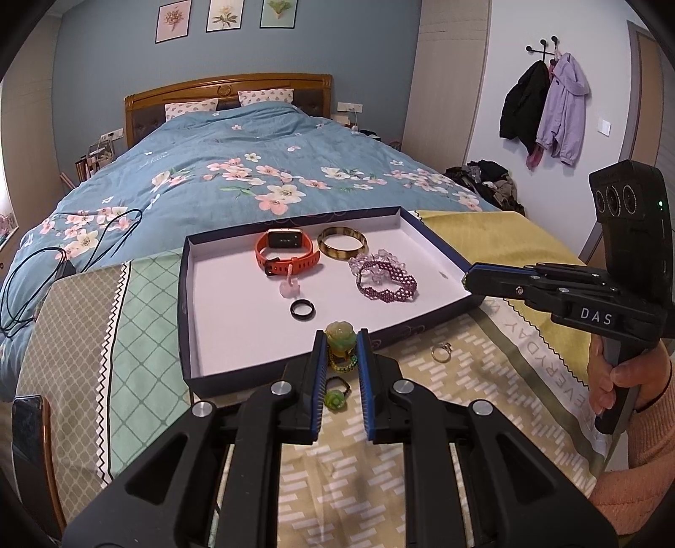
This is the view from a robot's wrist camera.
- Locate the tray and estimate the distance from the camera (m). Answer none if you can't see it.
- (188,304), 0.21 m
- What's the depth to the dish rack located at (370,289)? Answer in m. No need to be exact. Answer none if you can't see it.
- none
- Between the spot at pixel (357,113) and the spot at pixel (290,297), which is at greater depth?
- The spot at pixel (357,113), it's more distant.
